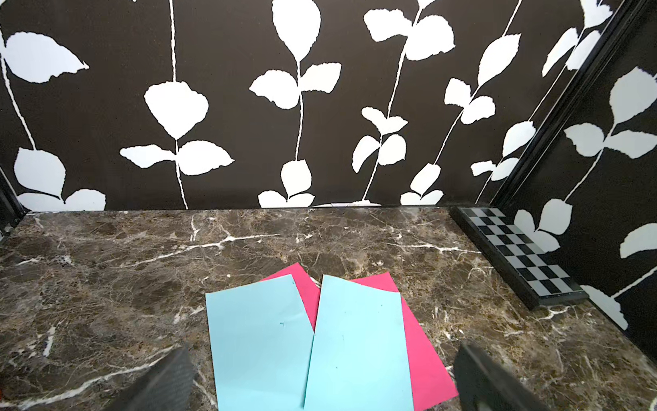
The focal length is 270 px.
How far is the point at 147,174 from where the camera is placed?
53.5 centimetres

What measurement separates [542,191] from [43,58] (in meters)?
1.12

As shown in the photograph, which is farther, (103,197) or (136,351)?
(103,197)

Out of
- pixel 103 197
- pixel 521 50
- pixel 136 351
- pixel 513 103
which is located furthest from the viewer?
pixel 513 103

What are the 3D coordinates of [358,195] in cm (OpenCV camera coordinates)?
(7.9, -2.4, 72.1)

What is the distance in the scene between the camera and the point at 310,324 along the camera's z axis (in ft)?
1.43

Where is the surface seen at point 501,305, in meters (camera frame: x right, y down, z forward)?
(0.344, 0.187, 0.551)

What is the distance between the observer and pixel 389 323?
46.6 cm

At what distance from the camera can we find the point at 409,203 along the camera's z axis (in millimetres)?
792

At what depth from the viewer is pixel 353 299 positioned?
488mm

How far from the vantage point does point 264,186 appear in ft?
2.05

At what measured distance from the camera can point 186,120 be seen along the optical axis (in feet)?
1.63

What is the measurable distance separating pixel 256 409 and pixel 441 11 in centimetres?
66.9

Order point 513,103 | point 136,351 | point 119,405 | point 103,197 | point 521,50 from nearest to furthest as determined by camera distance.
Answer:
1. point 119,405
2. point 136,351
3. point 103,197
4. point 521,50
5. point 513,103

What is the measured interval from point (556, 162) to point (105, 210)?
1.11 meters

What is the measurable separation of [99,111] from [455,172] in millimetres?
816

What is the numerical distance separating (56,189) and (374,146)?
654 millimetres

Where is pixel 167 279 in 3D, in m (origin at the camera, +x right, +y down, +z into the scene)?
(-0.269, 0.115, 0.442)

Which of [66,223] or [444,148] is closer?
[66,223]

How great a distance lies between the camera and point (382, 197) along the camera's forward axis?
750 millimetres

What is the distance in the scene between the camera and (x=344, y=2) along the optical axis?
45.3 cm

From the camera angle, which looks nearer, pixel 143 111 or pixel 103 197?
pixel 143 111

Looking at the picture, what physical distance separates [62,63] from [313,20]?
39.8 centimetres
